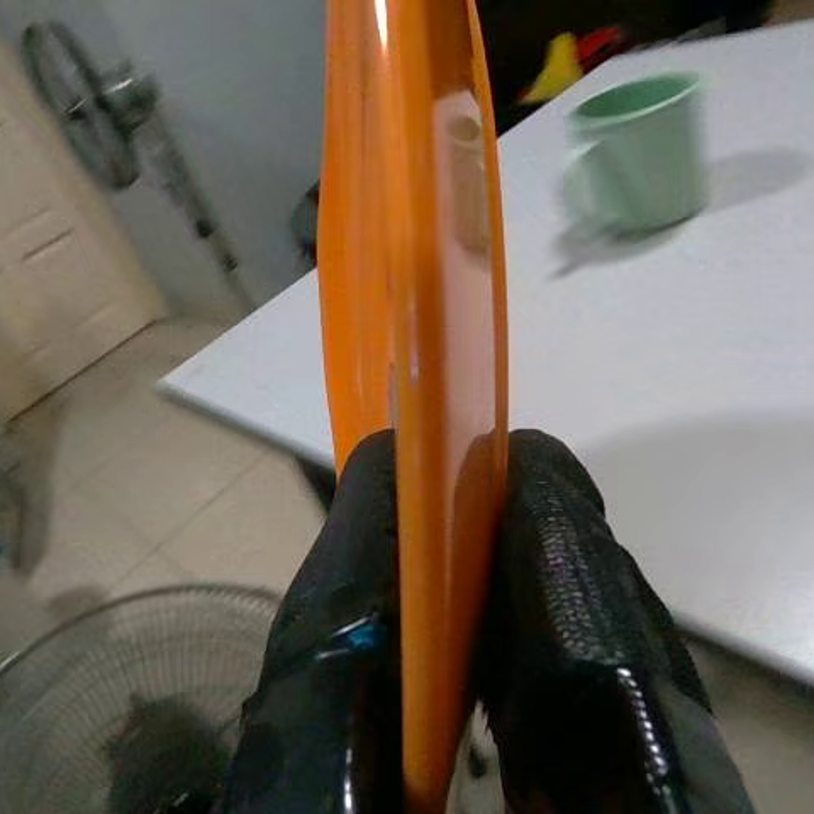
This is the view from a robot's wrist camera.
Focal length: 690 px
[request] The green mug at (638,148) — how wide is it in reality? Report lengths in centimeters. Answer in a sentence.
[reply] The green mug at (638,148) measures 8.5 cm across.
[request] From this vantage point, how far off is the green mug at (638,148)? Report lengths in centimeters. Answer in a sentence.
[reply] Looking through the camera, the green mug at (638,148) is about 41.1 cm away.
